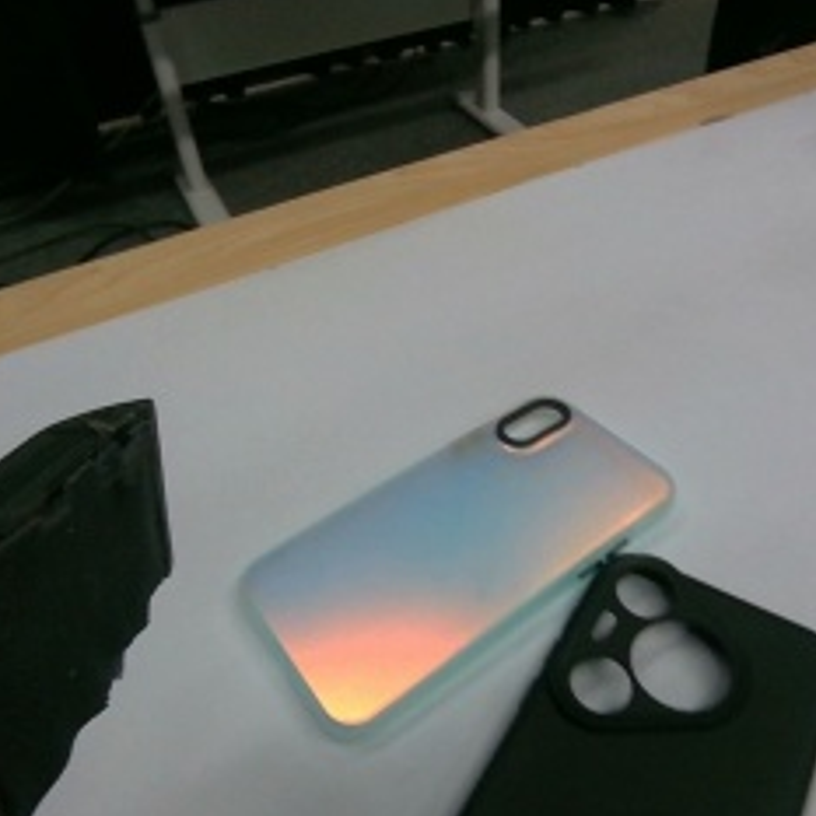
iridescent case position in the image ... x=457, y=576
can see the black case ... Yes
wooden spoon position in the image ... Can't see any wooden spoon
